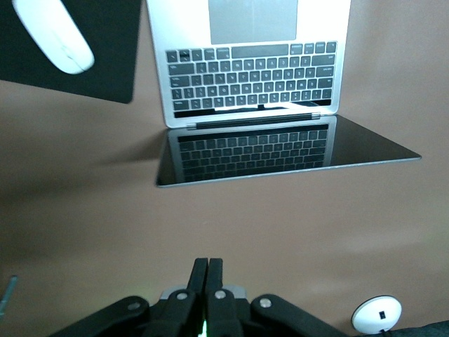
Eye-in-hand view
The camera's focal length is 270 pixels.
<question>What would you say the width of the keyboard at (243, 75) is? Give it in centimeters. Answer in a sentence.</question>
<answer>A gripper closing on the keyboard at (243, 75) needs an opening of about 9.1cm.</answer>
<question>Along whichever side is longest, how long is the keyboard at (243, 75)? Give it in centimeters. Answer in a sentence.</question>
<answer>In real life, the keyboard at (243, 75) is about 27.0cm long.</answer>
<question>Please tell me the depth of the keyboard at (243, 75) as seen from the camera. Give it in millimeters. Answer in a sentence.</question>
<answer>The distance from the camera to the keyboard at (243, 75) is 434mm.</answer>
